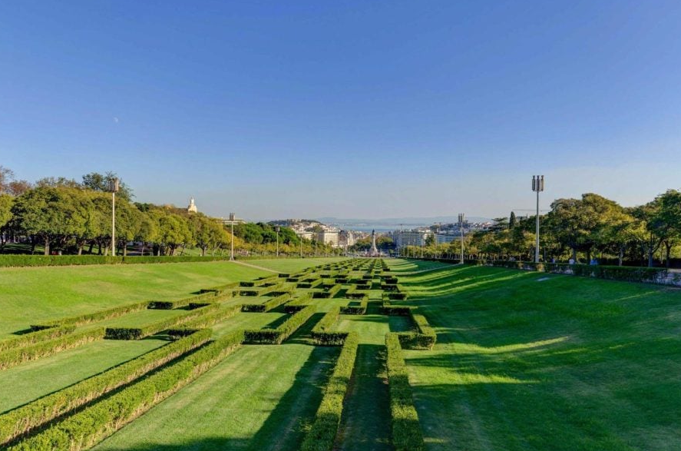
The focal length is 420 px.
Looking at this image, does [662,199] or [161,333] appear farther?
[662,199]

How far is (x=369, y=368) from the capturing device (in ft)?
48.5

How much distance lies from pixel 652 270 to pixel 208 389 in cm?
2472

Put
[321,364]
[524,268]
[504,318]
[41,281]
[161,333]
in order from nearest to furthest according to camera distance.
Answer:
[321,364]
[161,333]
[504,318]
[41,281]
[524,268]

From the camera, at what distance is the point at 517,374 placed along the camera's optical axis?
14.2 m

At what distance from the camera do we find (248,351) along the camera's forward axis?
55.2 feet

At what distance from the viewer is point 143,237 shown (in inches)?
2714

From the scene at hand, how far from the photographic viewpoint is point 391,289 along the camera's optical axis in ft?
135

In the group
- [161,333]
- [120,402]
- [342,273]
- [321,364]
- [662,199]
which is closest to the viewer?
[120,402]

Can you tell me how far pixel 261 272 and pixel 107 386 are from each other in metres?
55.2

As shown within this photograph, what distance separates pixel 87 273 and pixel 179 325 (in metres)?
21.4

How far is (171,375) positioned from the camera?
11.6 metres

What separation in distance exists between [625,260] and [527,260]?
19.2 m

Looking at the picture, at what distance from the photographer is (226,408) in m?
10.6

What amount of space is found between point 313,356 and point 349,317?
9.79m

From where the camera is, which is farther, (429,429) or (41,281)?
(41,281)

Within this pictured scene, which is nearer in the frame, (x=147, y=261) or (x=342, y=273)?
(x=147, y=261)

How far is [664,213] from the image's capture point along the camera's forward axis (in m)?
31.9

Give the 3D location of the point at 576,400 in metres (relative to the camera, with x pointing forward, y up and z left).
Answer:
(11.62, -4.85, -6.50)

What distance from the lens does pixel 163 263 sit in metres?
53.0

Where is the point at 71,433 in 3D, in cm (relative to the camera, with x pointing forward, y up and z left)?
(799, -420, 543)

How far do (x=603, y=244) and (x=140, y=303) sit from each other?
1921 inches

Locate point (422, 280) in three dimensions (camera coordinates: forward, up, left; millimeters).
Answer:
(55493, -7327, -10829)
